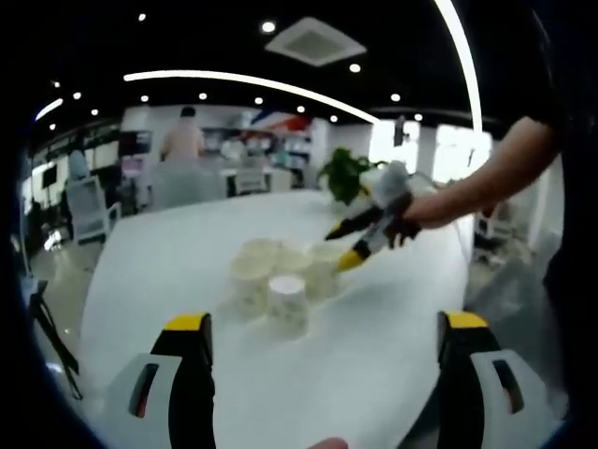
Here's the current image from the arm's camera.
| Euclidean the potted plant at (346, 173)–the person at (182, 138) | 211 cm |
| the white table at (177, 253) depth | 45 cm |
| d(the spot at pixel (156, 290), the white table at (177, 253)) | 18 cm |
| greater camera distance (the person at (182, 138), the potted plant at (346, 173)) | the person |
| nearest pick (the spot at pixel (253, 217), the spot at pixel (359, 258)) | the spot at pixel (359, 258) |
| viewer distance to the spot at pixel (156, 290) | 30 cm |
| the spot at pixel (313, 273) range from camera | 34 cm |
